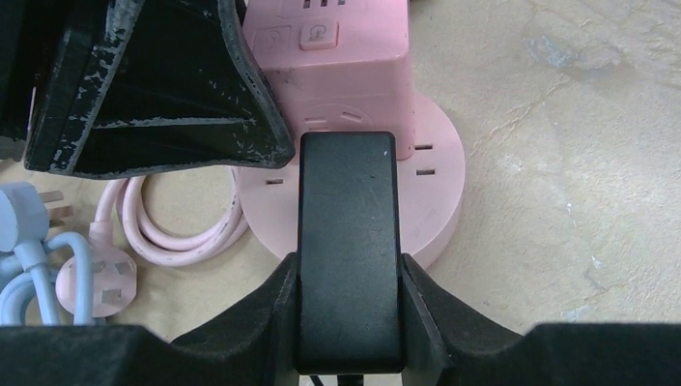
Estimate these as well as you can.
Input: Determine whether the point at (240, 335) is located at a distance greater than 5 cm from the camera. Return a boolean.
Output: true
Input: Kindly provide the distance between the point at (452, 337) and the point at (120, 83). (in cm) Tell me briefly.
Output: Around 10.0 cm, point to point.
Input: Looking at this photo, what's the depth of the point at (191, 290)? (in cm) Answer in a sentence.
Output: The camera is 23.5 cm from the point at (191, 290).
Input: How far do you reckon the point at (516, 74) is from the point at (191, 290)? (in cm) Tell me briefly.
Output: Roughly 21.0 cm in a straight line.
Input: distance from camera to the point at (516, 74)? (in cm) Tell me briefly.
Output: Somewhere near 21.4 cm.
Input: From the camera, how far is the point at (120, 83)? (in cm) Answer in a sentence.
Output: That's 10.9 cm.
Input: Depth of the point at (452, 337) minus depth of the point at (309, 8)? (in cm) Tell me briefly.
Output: -7.2 cm.
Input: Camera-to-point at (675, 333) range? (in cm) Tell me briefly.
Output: Approximately 3.3 cm.
